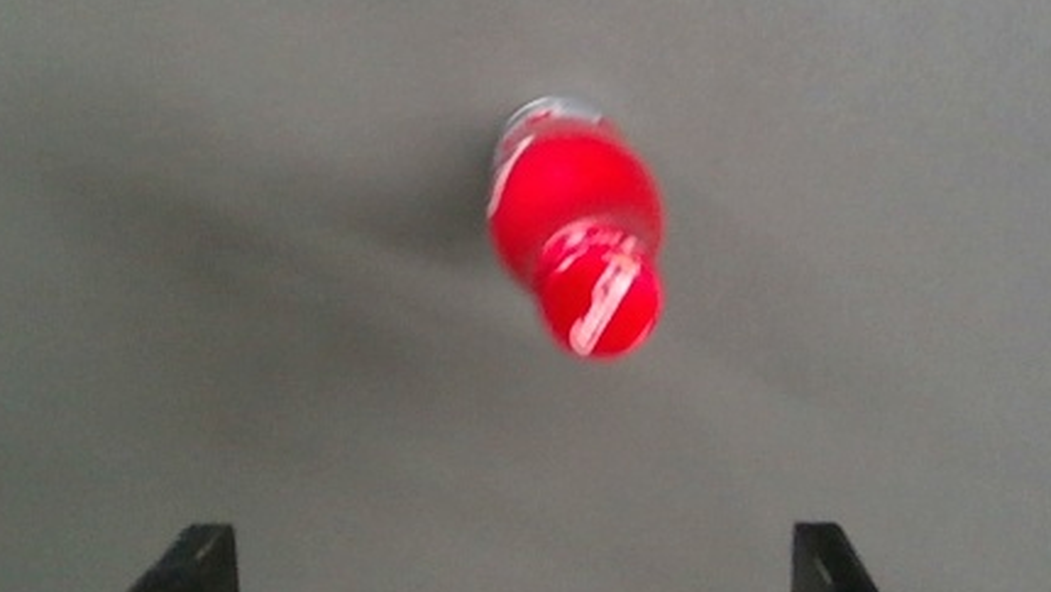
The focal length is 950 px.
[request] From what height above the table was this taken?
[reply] 36.4 cm
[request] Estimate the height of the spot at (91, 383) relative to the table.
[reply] 0.0 cm
